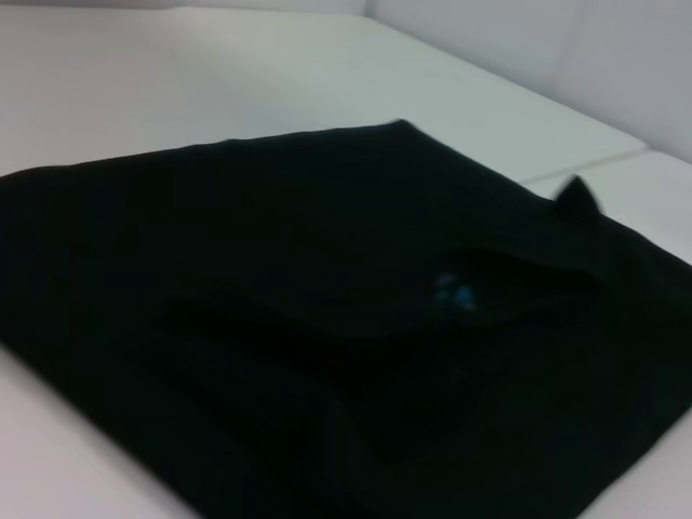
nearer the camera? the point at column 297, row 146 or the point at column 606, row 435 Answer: point at column 606, row 435
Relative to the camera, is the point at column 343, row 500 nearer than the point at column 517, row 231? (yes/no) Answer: Yes
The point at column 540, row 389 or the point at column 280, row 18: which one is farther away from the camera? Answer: point at column 280, row 18
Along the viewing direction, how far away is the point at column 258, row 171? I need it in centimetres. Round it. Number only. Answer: 56
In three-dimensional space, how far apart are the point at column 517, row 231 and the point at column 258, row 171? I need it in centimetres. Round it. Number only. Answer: 23
